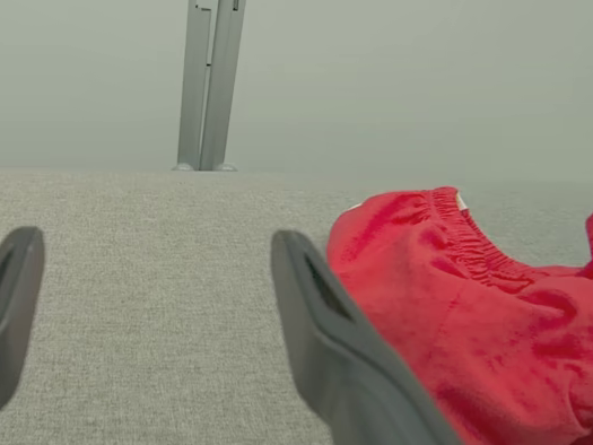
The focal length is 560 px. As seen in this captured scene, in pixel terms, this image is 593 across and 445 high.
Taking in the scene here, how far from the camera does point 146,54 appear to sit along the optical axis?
0.744 m

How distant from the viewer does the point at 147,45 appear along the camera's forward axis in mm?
738

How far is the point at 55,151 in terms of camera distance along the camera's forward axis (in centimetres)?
76.5

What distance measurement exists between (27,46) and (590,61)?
0.838 metres

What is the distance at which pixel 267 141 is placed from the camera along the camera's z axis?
2.851ft

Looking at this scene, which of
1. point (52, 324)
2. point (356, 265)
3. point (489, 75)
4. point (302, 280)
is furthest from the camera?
point (489, 75)

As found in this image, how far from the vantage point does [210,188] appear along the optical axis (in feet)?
1.568

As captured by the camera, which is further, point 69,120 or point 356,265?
point 69,120

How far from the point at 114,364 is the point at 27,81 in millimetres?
581

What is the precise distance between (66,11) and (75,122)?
15.6 centimetres

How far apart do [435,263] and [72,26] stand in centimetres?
60.7

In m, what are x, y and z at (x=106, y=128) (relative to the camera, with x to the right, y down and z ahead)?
(-0.273, -0.141, 0.774)

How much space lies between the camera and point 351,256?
337mm

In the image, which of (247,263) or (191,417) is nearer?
(191,417)

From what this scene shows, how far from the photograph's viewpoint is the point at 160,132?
2.644 feet

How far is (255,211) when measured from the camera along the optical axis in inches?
17.41

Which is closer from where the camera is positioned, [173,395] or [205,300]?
[173,395]

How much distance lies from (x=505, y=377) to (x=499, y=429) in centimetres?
2.1

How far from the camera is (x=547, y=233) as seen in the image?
19.58 inches

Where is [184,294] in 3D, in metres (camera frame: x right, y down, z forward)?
(-0.066, 0.043, 0.329)

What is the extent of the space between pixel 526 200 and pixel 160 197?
1.074ft

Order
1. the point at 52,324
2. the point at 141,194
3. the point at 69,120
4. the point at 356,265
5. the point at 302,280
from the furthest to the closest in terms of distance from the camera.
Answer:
the point at 69,120 → the point at 141,194 → the point at 356,265 → the point at 52,324 → the point at 302,280

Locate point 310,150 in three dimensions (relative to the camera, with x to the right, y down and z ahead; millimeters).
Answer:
(18, -113, 900)
